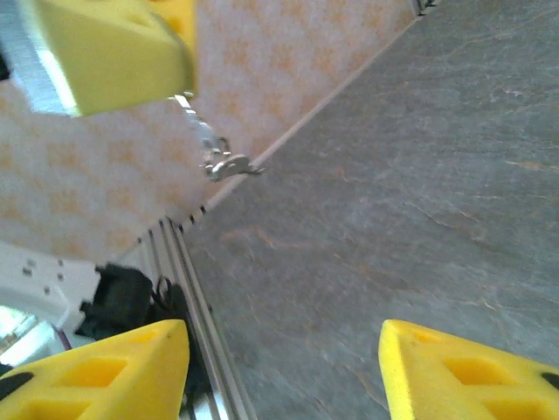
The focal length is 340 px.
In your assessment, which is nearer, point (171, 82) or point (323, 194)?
point (171, 82)

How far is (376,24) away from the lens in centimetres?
73.1

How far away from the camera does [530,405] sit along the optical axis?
0.189ft

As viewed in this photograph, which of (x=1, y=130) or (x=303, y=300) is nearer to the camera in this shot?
(x=303, y=300)

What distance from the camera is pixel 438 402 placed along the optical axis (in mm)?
61

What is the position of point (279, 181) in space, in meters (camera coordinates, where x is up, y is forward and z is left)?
(0.044, 0.586, 0.005)

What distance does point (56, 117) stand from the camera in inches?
22.29

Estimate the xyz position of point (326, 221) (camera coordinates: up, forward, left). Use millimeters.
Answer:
(-20, 468, -59)

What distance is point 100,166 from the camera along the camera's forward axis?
63.0 centimetres

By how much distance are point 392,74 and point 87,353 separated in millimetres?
636

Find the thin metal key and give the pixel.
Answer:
[215, 159]

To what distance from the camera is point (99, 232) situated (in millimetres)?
684

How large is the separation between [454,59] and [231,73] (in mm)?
390

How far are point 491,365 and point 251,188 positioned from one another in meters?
0.563

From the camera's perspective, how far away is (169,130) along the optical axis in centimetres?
65.4

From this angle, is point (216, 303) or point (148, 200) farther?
point (148, 200)

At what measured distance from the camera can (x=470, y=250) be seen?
339 millimetres

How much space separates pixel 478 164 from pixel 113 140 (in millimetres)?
585
